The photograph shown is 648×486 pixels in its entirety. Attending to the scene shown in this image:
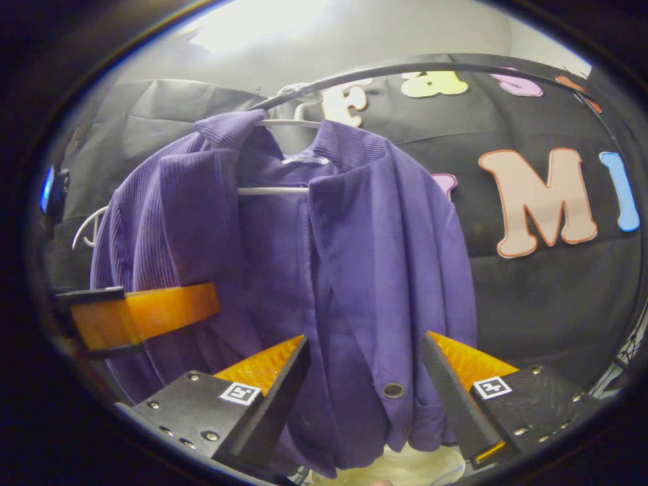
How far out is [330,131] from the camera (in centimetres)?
21.0

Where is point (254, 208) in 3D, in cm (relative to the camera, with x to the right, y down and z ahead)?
(-6.5, -3.6, 19.1)

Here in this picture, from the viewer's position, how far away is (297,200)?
0.20 metres

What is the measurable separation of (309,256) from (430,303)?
0.443 ft

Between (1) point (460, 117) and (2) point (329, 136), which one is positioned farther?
(1) point (460, 117)

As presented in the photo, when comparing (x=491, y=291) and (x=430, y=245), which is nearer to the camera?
(x=430, y=245)

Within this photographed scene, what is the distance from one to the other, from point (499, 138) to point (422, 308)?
0.57 metres

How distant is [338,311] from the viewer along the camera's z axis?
0.20 metres

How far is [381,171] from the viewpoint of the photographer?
0.701 ft

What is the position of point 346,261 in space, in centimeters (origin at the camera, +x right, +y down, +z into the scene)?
(2.1, 2.0, 20.2)

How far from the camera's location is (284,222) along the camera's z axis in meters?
0.20

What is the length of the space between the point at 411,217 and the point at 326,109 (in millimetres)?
726

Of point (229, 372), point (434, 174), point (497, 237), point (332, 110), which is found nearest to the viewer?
point (229, 372)

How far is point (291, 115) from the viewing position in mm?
798

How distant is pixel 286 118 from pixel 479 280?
1.00m

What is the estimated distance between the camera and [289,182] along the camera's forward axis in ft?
0.69

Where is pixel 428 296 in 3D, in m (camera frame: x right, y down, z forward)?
(0.107, 0.064, 0.199)

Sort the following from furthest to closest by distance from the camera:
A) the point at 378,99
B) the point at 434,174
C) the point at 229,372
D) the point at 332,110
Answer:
1. the point at 332,110
2. the point at 378,99
3. the point at 434,174
4. the point at 229,372

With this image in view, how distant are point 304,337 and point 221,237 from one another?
0.345ft

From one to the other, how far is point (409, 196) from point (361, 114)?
578mm

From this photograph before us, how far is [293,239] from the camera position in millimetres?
193

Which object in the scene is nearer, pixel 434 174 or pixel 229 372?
pixel 229 372

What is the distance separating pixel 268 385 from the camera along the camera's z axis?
0.260 ft
